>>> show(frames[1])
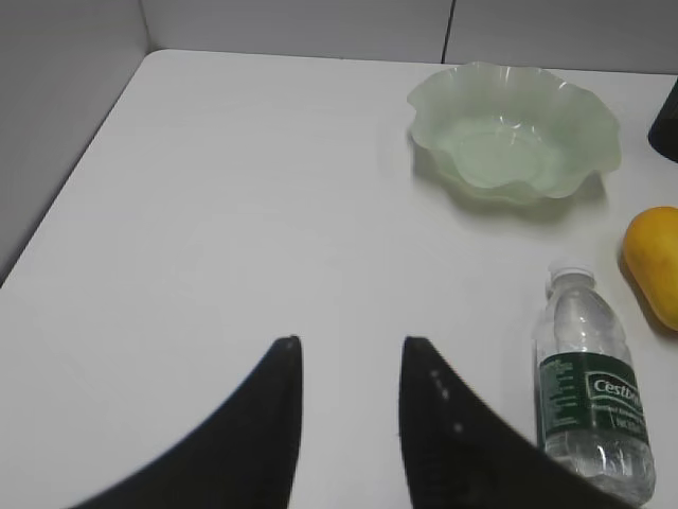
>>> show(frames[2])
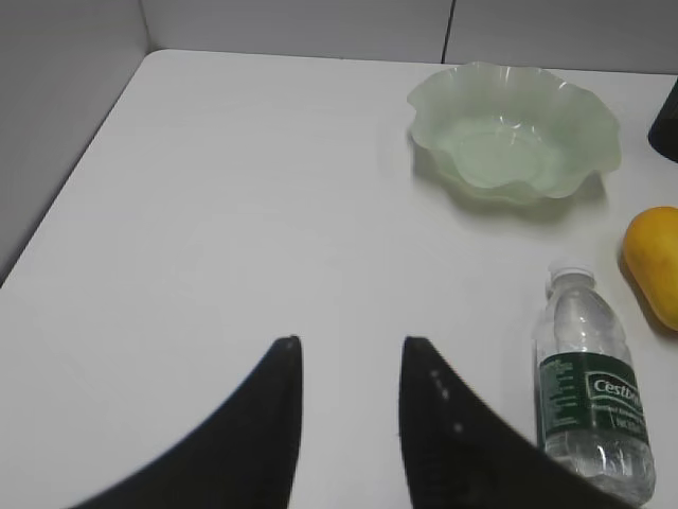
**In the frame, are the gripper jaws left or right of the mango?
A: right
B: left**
B

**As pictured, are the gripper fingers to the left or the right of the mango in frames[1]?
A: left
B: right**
A

